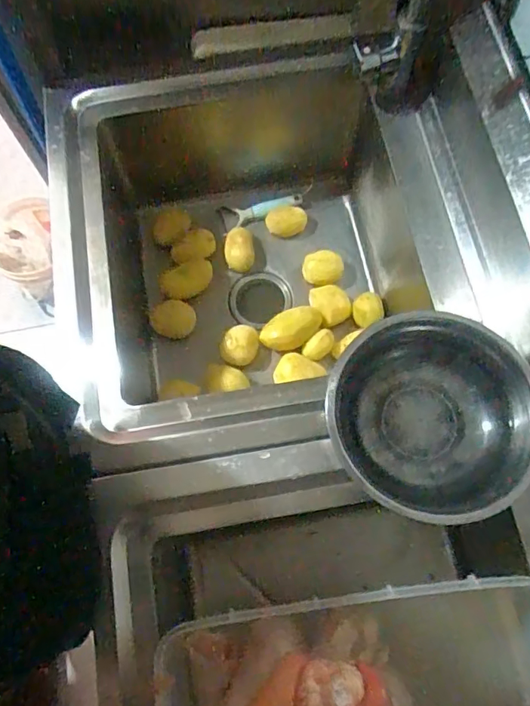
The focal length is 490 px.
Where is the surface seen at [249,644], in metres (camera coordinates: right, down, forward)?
(-0.018, 0.343, 0.548)

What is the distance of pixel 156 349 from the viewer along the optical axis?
873mm

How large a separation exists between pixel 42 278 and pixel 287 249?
75.4 centimetres

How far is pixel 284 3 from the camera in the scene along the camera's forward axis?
0.75 metres

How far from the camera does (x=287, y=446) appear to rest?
570 mm

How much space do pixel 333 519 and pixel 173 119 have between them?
0.69m

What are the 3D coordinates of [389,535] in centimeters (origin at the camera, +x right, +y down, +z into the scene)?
(19.0, 28.2, 73.2)

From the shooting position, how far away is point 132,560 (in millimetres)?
528

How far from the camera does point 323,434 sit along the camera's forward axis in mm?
572

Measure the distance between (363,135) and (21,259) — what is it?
98.5 cm

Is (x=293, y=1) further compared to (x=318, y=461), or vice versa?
(x=293, y=1)

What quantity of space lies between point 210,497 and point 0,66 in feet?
2.47

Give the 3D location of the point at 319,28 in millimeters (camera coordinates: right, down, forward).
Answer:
(85, -502, 811)

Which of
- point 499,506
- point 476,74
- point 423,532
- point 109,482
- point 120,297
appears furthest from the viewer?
point 120,297

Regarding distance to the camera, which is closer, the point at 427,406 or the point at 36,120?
the point at 427,406

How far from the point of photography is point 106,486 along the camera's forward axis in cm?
54.9

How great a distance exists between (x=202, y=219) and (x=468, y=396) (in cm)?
61.0

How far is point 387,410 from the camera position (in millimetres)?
570

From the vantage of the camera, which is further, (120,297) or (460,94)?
(120,297)

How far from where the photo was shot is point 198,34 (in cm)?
79.7

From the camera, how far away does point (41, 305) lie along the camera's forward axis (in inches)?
60.40

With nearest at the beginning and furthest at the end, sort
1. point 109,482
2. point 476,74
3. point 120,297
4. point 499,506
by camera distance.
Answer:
point 499,506 → point 109,482 → point 476,74 → point 120,297

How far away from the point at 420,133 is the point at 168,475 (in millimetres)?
600
